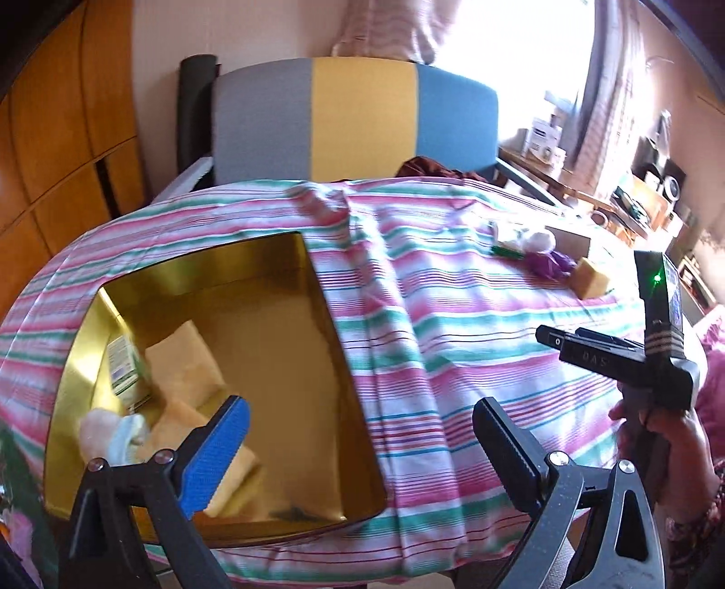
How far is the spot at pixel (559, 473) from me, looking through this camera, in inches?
2.2 in
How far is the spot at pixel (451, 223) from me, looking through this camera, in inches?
16.7 in
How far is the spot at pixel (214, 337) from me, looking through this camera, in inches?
9.9 in
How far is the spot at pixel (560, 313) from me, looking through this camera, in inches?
12.1 in
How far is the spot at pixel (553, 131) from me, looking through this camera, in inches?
33.7 in
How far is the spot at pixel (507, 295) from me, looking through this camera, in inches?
12.5 in
